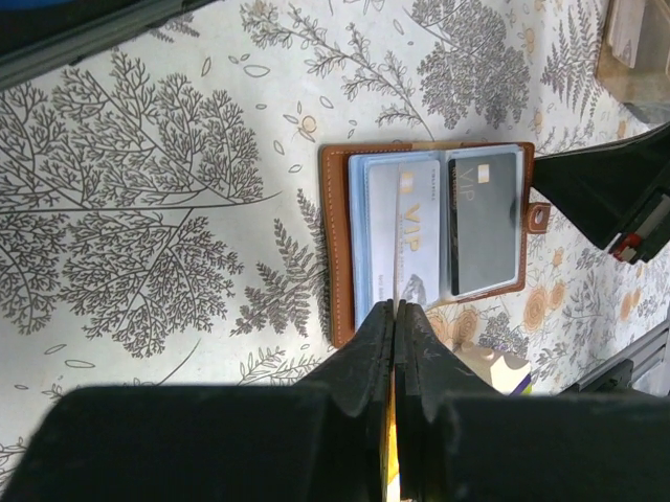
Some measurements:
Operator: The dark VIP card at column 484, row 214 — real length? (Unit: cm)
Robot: 8.4 centimeters
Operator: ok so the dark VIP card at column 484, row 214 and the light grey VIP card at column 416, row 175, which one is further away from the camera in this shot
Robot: The dark VIP card
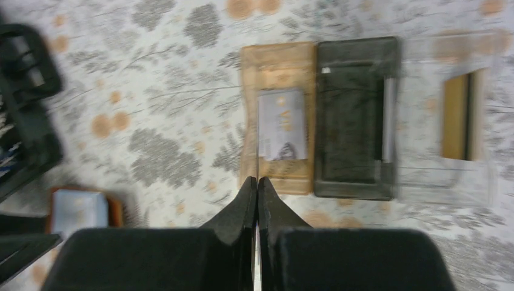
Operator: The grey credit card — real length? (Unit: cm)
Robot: 8.9 centimeters
